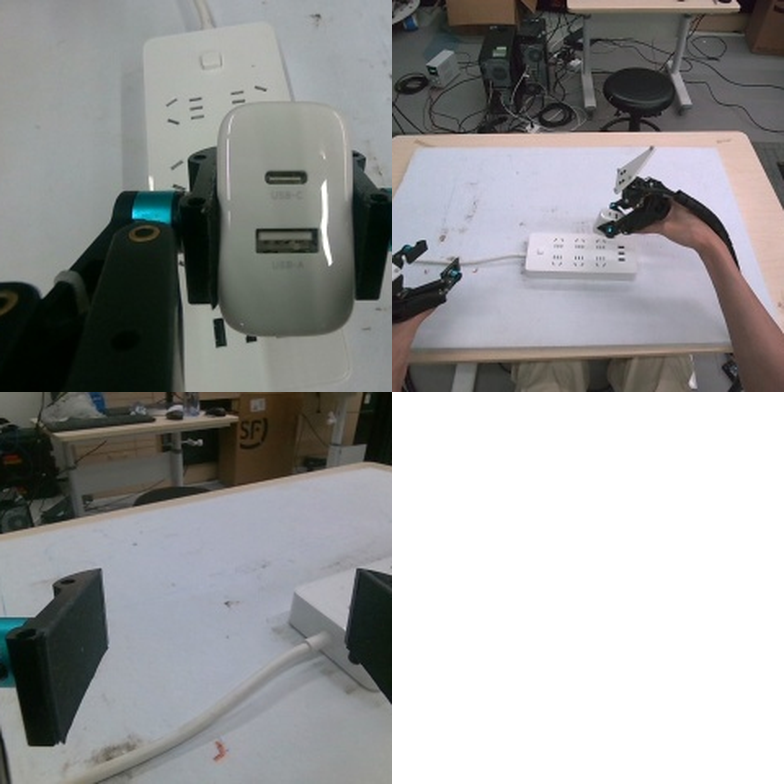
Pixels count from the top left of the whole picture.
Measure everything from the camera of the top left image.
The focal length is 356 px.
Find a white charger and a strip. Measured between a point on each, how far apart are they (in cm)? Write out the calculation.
White charger: pixel (284, 221), depth ≈ 9.4 cm
Strip: pixel (185, 74), depth ≈ 21.7 cm
Gap across the image ≈ 9.4 cm
Depth gap = 21.7 − 9.4 = 12.3 cm
Straight-line distance = √(gap across the image² + depth gap²) = √(9.4² + 12.3²) = 15.5 cm
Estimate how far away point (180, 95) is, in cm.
21.2
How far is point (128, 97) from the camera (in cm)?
25.0
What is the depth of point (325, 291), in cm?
9.1
